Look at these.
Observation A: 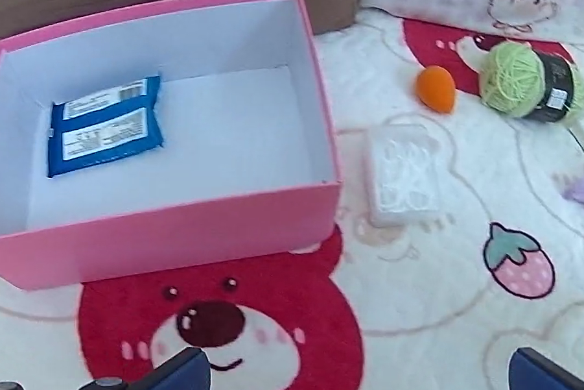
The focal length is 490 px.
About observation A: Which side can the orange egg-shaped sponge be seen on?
Right.
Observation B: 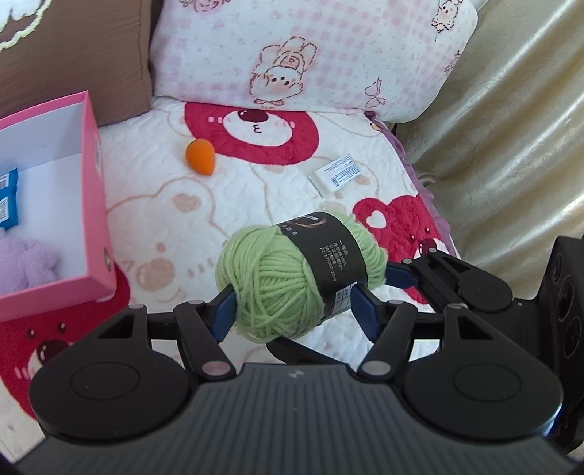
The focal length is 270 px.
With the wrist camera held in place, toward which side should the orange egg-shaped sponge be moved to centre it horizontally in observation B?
Right.
